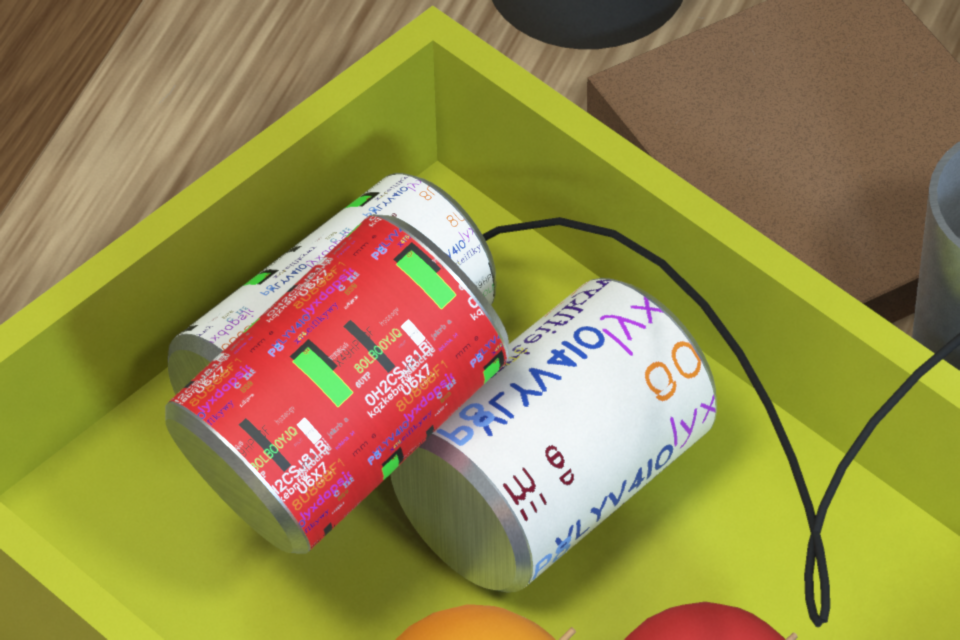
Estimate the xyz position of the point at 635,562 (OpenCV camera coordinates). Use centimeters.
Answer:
(5.9, 9.2, 143.4)

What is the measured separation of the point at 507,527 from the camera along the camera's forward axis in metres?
1.375

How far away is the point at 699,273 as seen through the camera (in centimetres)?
146.6

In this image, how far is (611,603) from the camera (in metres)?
1.422

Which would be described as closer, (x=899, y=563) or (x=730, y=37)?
(x=899, y=563)

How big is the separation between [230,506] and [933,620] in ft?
0.876

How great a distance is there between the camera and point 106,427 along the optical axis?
4.855ft

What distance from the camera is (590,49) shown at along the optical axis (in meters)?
1.610

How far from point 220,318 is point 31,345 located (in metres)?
0.072

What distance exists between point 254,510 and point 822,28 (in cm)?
37.4

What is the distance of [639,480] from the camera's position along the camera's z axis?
1416 millimetres

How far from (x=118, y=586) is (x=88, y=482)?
5.2 cm

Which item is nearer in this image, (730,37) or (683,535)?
(683,535)

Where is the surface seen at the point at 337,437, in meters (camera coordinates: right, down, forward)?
(-0.050, 0.042, 1.333)

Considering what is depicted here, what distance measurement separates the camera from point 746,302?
1.453 m

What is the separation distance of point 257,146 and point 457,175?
11.6 cm

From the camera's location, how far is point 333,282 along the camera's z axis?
4.432 ft

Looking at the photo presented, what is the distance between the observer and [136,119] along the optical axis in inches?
62.54

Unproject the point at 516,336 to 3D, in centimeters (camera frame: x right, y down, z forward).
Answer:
(1.5, 0.7, 150.6)

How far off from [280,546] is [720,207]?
0.735ft

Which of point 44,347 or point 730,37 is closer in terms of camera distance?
point 44,347
